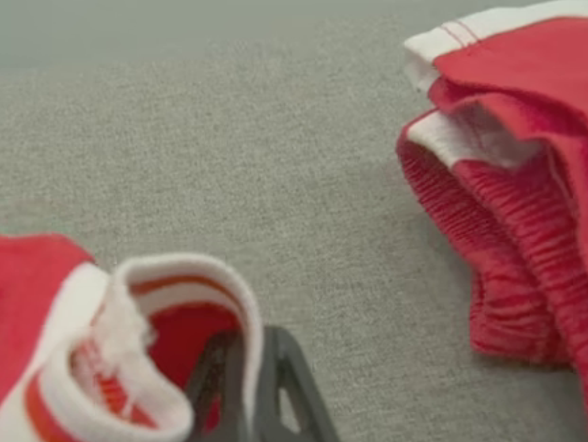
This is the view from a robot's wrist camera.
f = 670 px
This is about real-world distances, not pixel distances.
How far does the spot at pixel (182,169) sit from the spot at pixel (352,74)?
approximately 10.1 centimetres

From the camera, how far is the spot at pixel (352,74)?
approximately 31.0 centimetres

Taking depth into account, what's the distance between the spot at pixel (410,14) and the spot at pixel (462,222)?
approximately 22.3 centimetres

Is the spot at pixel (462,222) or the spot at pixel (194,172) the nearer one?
the spot at pixel (462,222)

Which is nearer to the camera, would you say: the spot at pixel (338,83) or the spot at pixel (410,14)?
the spot at pixel (338,83)

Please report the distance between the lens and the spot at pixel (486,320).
approximately 16.4 centimetres

